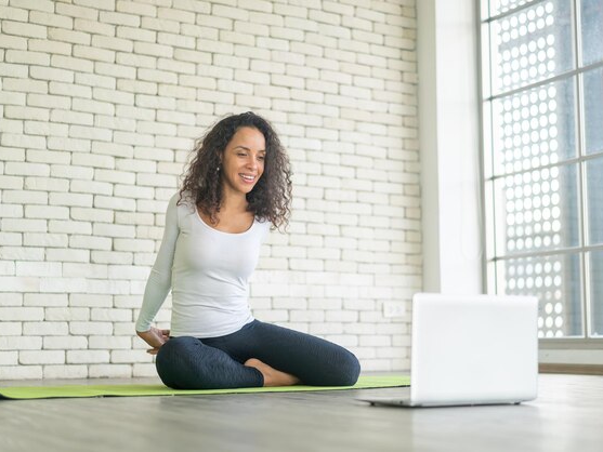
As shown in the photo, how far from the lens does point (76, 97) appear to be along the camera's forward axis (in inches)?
214

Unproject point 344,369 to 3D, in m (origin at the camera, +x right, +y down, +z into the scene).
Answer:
(0.16, 0.55, 3.74)

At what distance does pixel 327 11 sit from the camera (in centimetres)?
626

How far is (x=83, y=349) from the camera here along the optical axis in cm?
526

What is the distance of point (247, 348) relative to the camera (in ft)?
12.1

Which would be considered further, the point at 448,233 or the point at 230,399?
the point at 448,233

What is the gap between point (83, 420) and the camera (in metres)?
2.30

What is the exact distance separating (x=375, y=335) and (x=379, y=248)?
21.9 inches

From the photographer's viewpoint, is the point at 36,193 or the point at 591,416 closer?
the point at 591,416

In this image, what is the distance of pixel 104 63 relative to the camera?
5525 millimetres

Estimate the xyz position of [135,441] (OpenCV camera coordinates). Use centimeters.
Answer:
(-31, 40, 183)

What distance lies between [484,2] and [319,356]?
12.0 ft

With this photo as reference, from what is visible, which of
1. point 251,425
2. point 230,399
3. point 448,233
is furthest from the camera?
point 448,233

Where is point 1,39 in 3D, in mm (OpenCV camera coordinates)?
(-1599, -996, 5270)

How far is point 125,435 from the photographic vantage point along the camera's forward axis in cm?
195

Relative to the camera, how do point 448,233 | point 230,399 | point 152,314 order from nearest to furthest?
point 230,399
point 152,314
point 448,233

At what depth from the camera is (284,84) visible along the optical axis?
19.8 feet

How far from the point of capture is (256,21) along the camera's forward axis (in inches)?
236

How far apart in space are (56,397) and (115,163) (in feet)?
8.18

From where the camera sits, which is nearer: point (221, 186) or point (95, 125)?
point (221, 186)

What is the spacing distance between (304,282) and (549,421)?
3.74 m

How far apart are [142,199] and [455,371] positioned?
10.8ft

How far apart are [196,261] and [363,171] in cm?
275
